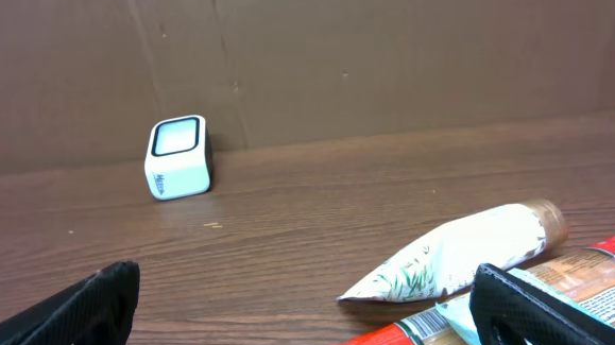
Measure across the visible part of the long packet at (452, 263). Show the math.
Actual size ≈ 5.7 cm
Edges: (437, 228), (463, 287)
Size in the image = sqrt((463 - 437)^2 + (287 - 228)^2) = 64 px
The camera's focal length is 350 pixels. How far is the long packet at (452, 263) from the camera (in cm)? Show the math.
Distance from the camera = focal length * actual size / size in the image = 350 * 5.7 / 64 = 31.2 cm
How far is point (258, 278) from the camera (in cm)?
34.7
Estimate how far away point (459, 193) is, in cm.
42.4
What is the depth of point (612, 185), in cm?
39.4
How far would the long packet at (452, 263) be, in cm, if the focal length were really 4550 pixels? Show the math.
Distance from the camera = focal length * actual size / size in the image = 4550 * 5.7 / 64 = 405.2 cm
